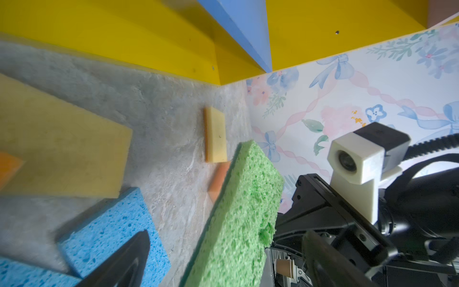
Operator: How far off is the small pale sponge at column 215, row 135 from the hand's fingertips in inches? Round it.
Robot: about 11 inches
